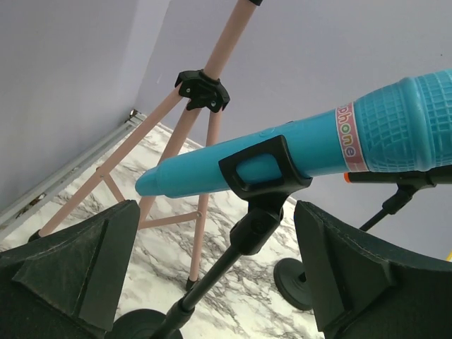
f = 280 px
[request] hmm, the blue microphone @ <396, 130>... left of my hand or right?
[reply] Right
